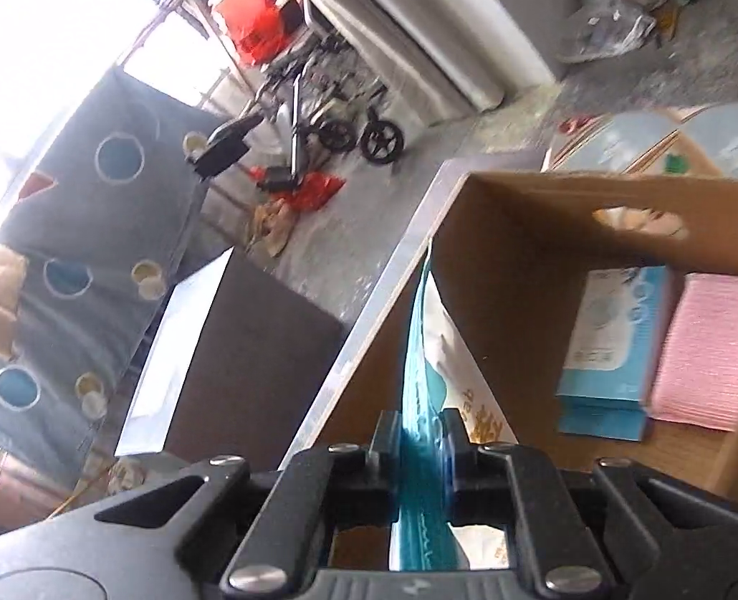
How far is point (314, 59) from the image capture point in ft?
5.608

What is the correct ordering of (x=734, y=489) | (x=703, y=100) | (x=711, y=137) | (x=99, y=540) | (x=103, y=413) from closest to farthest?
(x=99, y=540) < (x=734, y=489) < (x=711, y=137) < (x=703, y=100) < (x=103, y=413)

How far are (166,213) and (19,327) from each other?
0.842 metres

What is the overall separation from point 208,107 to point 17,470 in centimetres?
196.8

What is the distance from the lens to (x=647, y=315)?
1.204ft

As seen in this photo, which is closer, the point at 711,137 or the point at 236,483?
the point at 236,483

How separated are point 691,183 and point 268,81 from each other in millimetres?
1997

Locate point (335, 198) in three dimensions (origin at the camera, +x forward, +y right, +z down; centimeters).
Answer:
(213.8, -13.6, -40.4)

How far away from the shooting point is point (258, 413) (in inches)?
53.34

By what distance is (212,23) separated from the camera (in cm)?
209.1

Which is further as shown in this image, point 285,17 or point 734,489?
point 285,17

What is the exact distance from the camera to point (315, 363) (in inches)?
60.06

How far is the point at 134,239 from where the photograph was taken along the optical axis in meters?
2.208

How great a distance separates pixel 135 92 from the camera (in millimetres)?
2103

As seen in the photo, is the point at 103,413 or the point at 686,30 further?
the point at 103,413

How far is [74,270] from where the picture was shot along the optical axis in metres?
2.079

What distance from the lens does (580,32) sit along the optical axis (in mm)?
1397

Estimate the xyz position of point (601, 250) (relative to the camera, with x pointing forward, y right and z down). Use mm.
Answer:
(439, 202, -43)

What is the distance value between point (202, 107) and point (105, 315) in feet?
3.402

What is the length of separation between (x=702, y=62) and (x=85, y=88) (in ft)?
7.853

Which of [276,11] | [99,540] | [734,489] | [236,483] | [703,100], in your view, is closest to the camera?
[99,540]

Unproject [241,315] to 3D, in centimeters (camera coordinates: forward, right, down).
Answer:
(139.0, -33.6, 3.9)

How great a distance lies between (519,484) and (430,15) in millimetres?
1602
